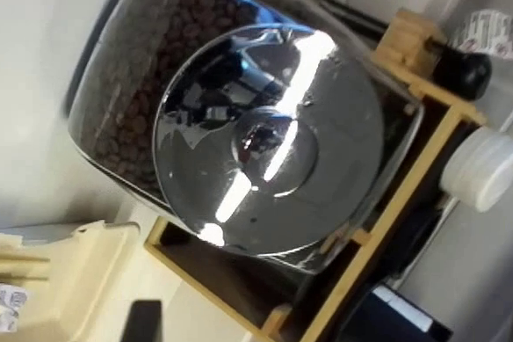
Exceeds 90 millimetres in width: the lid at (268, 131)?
yes
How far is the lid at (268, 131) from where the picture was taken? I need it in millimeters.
I'd say 356 millimetres.
